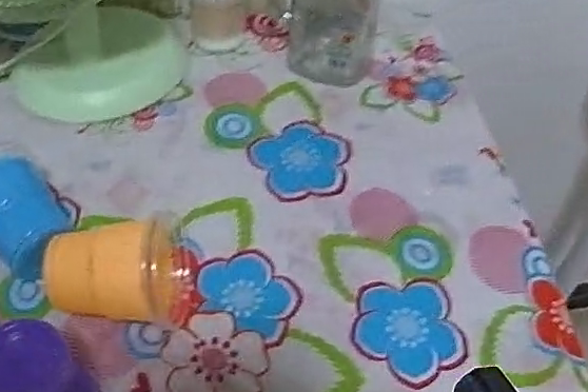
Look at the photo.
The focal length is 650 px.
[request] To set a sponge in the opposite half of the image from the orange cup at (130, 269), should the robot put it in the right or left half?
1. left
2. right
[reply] 2
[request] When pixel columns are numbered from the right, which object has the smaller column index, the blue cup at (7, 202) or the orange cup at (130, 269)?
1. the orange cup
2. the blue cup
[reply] 1
